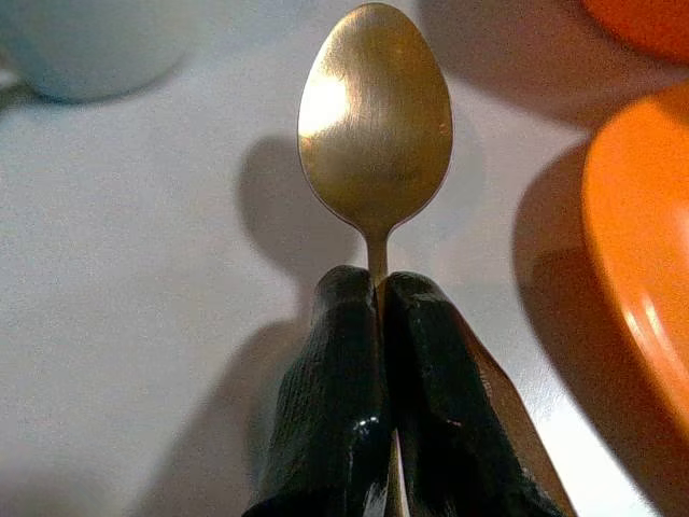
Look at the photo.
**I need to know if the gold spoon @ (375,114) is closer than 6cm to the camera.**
No.

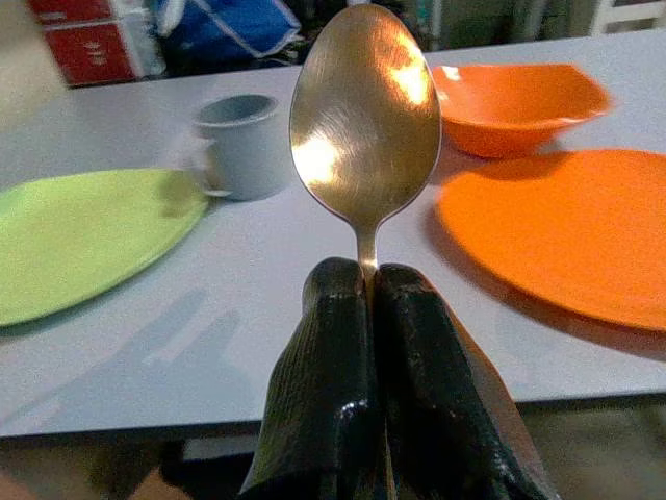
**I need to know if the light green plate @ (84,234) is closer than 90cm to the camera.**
Yes.

